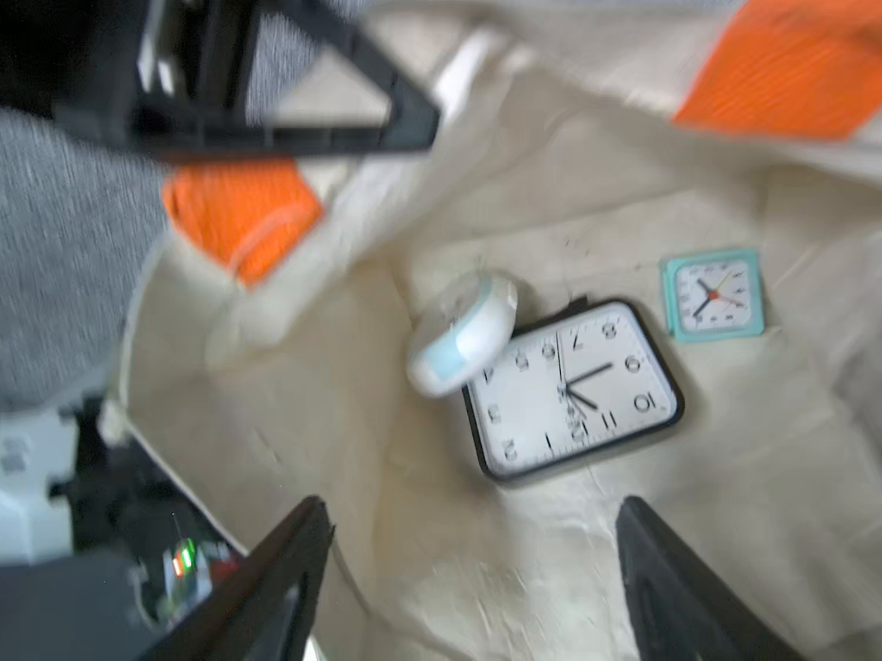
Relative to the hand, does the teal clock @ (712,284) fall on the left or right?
Right
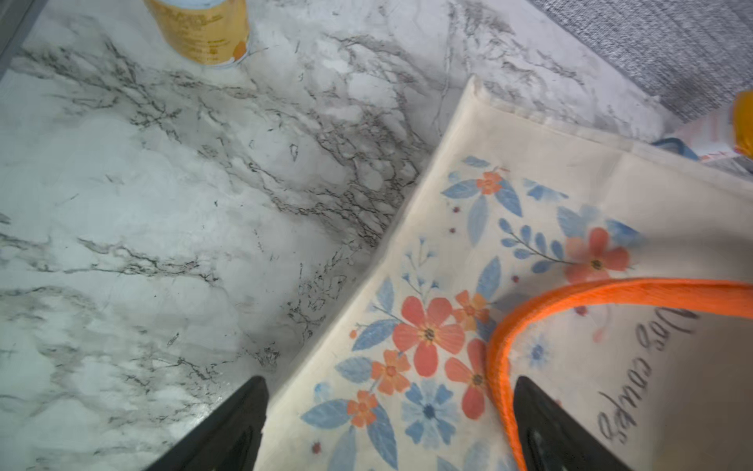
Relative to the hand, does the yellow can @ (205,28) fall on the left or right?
Left
